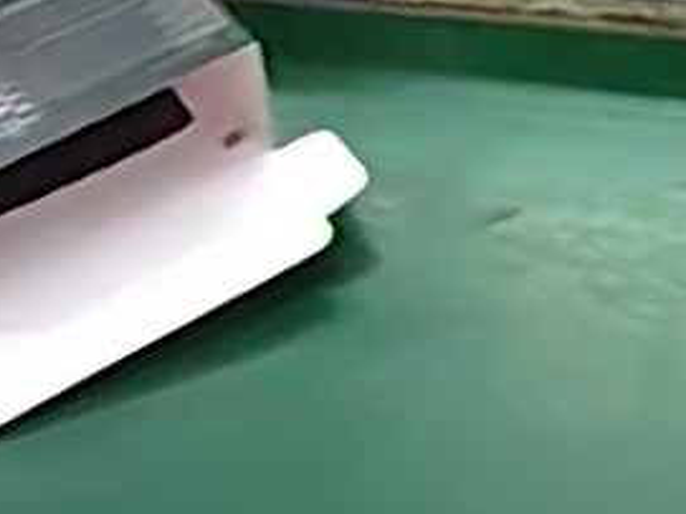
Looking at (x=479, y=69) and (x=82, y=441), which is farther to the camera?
(x=479, y=69)

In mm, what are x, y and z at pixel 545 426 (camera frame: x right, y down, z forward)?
(74, 62, 655)

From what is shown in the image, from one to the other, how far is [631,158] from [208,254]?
18.2 cm

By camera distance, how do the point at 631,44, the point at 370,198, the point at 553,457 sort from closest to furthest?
the point at 553,457 → the point at 370,198 → the point at 631,44

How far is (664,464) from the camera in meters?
0.645

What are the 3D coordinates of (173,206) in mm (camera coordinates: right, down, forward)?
(-69, -21, 734)

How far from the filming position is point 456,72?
0.801m

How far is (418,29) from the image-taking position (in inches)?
32.58

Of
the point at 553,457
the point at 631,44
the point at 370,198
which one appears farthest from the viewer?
the point at 631,44

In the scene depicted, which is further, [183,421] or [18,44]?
[18,44]

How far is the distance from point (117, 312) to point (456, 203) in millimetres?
142

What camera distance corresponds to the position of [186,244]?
710 millimetres

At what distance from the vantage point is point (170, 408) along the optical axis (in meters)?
0.676

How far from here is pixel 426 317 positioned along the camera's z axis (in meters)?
0.688

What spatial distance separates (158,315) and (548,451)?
159 mm

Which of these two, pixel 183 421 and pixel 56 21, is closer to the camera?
pixel 183 421

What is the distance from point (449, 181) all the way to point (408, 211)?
0.079 ft

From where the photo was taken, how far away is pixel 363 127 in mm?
770

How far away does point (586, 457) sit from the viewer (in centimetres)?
64.8

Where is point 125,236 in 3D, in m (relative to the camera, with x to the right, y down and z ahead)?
(-0.087, -0.008, 0.726)

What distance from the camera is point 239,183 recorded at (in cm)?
73.4

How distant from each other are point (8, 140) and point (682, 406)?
28.4cm

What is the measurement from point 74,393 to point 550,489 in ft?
0.596
